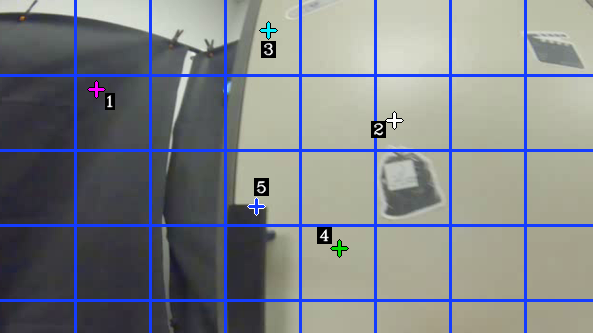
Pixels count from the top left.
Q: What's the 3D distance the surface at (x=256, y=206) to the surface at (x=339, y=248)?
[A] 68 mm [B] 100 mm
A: [A]
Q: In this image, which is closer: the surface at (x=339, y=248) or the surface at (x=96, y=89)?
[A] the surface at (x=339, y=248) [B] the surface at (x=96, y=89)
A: [A]
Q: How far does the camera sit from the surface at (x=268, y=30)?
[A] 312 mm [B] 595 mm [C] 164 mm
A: [A]
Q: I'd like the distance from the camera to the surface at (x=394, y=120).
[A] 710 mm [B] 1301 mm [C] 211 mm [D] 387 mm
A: [C]
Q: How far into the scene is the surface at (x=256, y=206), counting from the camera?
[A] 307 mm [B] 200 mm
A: [B]
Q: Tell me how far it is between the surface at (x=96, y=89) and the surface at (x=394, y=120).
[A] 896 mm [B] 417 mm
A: [A]
